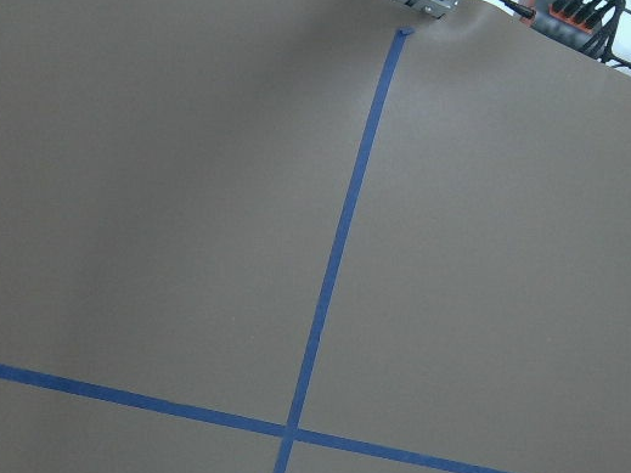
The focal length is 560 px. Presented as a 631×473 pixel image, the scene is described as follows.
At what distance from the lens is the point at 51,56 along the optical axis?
1.351 ft

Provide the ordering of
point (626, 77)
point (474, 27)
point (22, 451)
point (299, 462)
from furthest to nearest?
point (626, 77) → point (474, 27) → point (299, 462) → point (22, 451)

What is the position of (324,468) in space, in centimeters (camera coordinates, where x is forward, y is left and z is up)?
(46.2, -0.7, -19.3)

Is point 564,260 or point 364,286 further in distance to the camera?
point 564,260

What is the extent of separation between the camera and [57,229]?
0.41m

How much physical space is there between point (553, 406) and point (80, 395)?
41.5cm

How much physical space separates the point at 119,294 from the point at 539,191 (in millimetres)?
377

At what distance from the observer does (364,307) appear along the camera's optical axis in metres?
0.47

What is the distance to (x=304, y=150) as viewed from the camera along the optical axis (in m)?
0.46

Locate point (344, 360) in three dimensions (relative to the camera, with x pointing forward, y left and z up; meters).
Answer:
(0.469, -0.024, -0.104)

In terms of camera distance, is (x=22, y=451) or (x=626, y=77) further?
(x=626, y=77)

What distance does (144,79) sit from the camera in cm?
42.9

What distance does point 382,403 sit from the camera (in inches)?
18.79

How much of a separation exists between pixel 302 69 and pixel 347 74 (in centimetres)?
3.8

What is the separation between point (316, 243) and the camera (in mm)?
464

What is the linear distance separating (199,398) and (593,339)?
1.221ft

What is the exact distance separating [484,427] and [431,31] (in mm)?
353

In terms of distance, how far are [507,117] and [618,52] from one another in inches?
9.76

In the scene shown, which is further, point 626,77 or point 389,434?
point 626,77

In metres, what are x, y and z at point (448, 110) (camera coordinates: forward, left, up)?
(0.498, -0.116, 0.110)

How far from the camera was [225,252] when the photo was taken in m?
0.44

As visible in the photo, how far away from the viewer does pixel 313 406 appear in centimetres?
46.0

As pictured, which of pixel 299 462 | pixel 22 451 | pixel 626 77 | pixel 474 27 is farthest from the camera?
pixel 626 77
